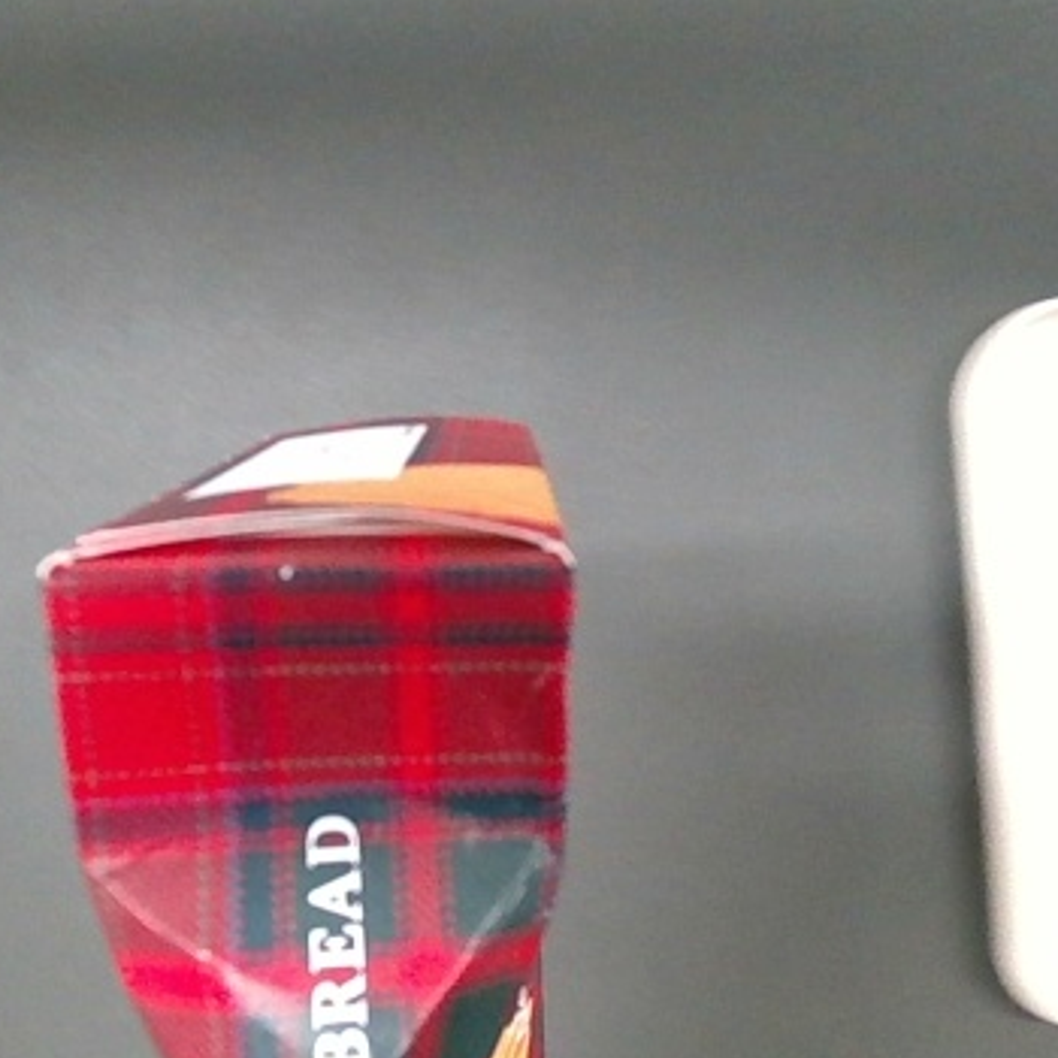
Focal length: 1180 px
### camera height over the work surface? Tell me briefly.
The camera is at 42.7 centimetres.

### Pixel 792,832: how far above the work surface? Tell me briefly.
Its height is 0.0 centimetres.

